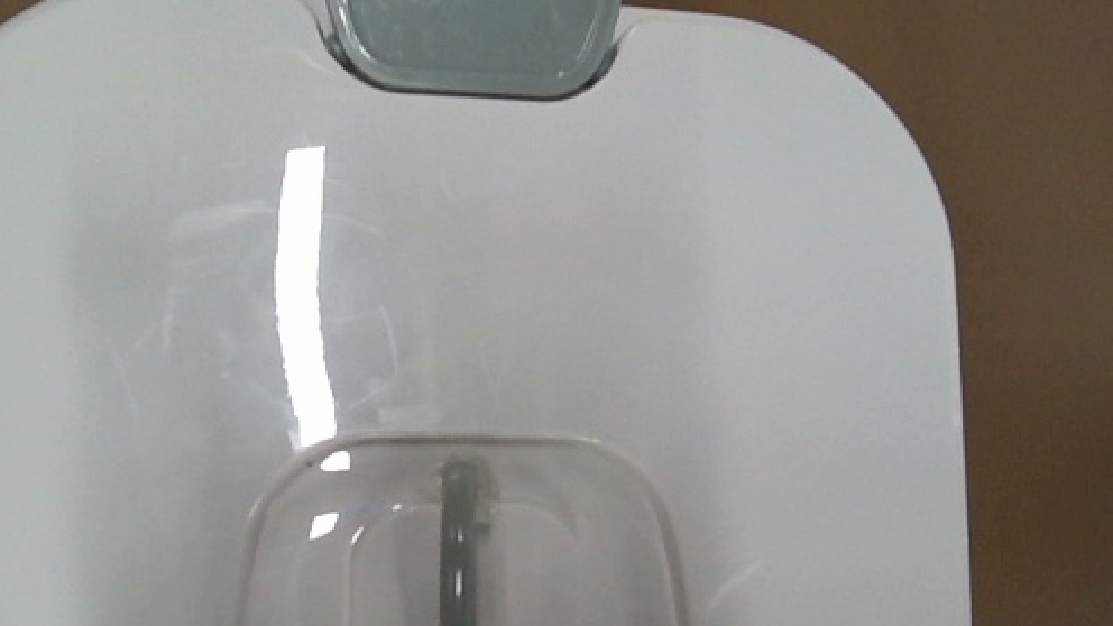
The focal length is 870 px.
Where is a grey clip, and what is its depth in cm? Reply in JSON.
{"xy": [422, 23], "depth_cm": 18.5}
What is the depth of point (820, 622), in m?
0.19
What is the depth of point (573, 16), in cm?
18.8
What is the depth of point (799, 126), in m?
0.20
